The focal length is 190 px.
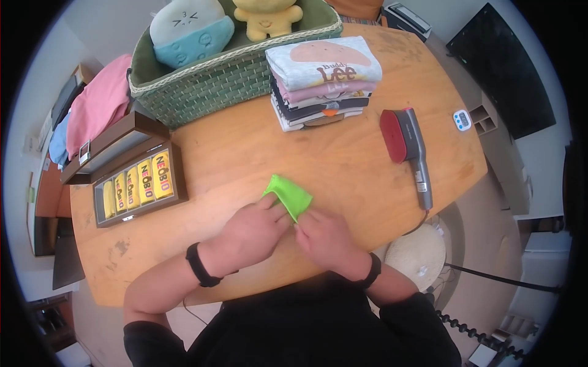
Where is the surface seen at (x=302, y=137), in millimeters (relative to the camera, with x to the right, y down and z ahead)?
(22, -106, 383)

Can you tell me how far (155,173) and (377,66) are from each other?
465 millimetres

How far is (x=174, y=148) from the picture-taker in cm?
32.5

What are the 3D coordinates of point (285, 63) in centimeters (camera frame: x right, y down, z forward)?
(-1.0, -17.5, 22.1)

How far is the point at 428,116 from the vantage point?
43.1cm

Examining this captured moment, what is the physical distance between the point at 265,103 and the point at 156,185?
0.290 meters

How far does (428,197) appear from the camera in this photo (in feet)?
1.179

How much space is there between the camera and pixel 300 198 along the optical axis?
1.081 ft

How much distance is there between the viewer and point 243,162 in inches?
14.67

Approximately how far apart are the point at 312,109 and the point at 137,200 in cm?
40.2

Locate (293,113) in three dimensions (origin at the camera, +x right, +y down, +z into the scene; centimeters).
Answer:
(0.3, -13.2, 31.5)

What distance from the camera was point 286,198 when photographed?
321mm

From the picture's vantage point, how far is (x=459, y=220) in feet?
4.054

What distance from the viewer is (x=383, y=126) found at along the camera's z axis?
38.2 cm

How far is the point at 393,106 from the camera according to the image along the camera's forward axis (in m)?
0.417
